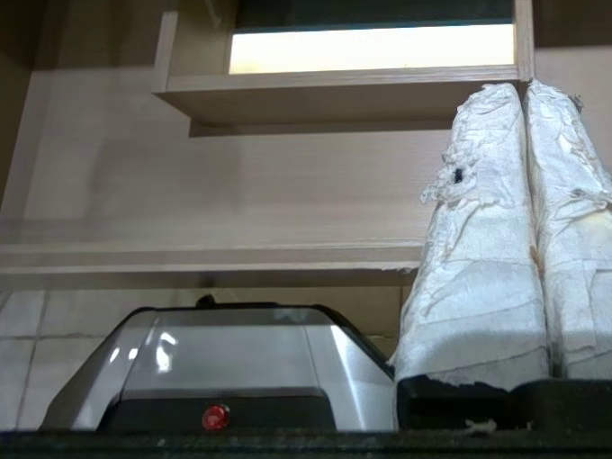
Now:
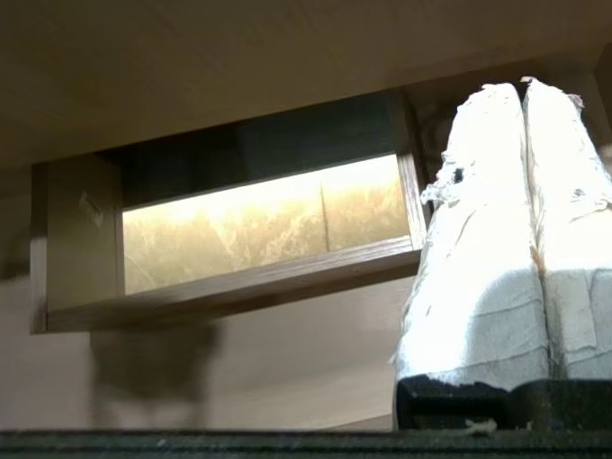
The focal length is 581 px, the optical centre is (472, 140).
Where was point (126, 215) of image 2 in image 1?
[238, 34]
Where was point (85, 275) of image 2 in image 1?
[198, 60]
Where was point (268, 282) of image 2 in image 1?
[375, 84]
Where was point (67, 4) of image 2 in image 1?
out of view
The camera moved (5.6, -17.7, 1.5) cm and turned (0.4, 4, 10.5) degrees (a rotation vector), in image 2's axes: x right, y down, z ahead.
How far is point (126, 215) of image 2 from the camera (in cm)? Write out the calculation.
Same point in image 1: (238, 34)
Lens distortion: small
Without the rotation = (238, 34) rotated by (-0.4, -4, -10.5) degrees = (174, 84)
Disparity in y = 84 - 215 = -131 px
Pixels from centre = 84 - 140 = -56 px
Depth = (focal length · move down - pixels from centre · move ahead) / disparity = (581 · (-17.7) - (-56) · 1.5) / (-131) = (-10283.7 - (-84)) / (-131) = -10199.7 / (-131) = 77.9 cm
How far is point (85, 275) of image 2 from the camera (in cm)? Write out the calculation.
Same point in image 1: (198, 60)
Lens distortion: small
Without the rotation = (198, 60) rotated by (-0.4, -4, -10.5) degrees = (137, 118)
Disparity in y = 118 - 275 = -157 px
Pixels from centre = 118 - 140 = -22 px
Depth = (focal length · move down - pixels from centre · move ahead) / disparity = (581 · (-17.7) - (-22) · 1.5) / (-157) = (-10283.7 - (-33)) / (-157) = -10250.7 / (-157) = 65.3 cm
